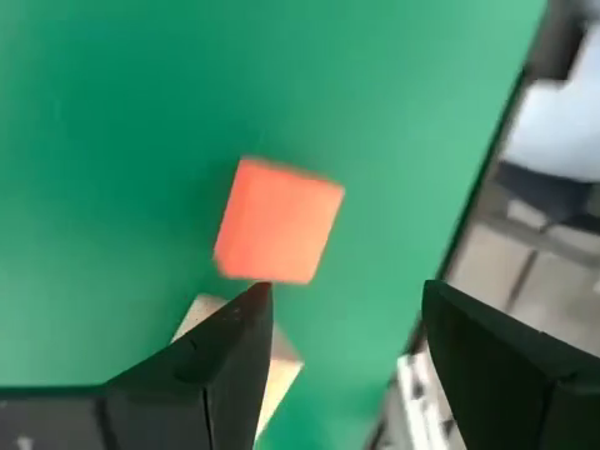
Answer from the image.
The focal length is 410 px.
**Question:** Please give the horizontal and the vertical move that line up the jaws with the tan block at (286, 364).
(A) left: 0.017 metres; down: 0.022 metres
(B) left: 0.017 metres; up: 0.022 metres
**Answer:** A

